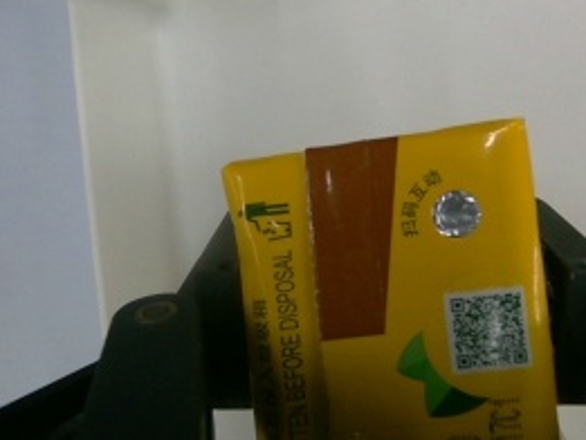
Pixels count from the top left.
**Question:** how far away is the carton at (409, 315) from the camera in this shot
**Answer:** 7.0 centimeters

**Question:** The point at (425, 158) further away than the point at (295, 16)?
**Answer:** no

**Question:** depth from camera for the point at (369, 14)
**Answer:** 17.3 centimeters

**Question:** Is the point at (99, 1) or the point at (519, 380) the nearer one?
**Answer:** the point at (519, 380)

